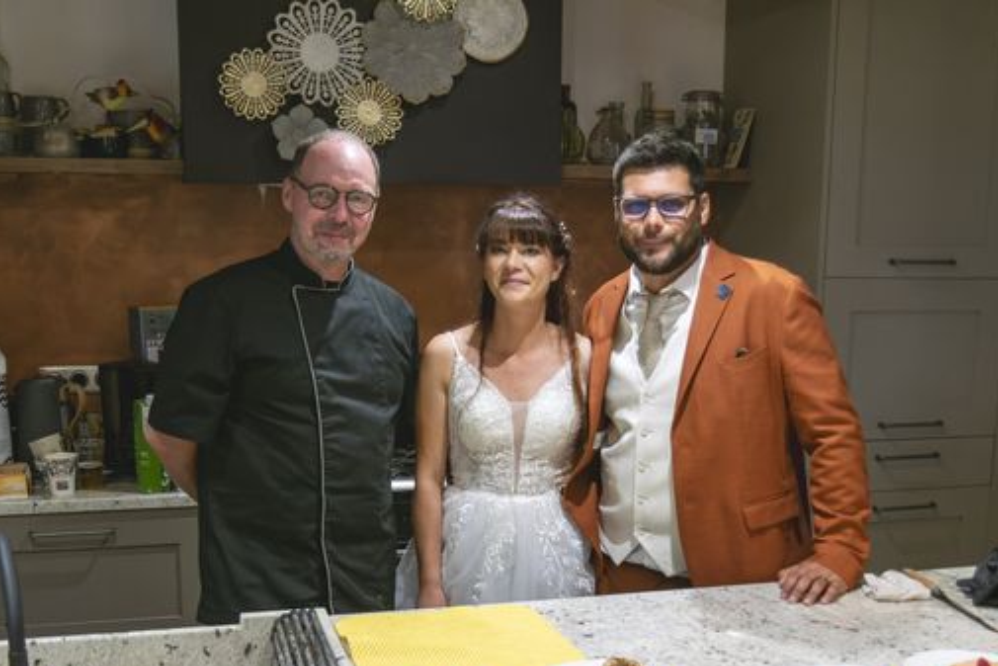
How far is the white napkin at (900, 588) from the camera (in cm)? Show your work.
Edges: (862, 587), (928, 587)
Real size ≈ 11.6 cm
Size in the image = 928 − 862 = 66 px
Focal length ≈ 1230 px
Depth = focal length × real size / size in the image = 1230 × 11.6 / 66 = 216.2 cm
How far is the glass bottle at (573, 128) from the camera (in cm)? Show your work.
Edges: (569, 84), (572, 163)
Real size ≈ 24.7 cm
Size in the image = √((572 − 569)² + (163 − 84)²) = 79 px
Depth = focal length × real size / size in the image = 1230 × 24.7 / 79 = 384.6 cm
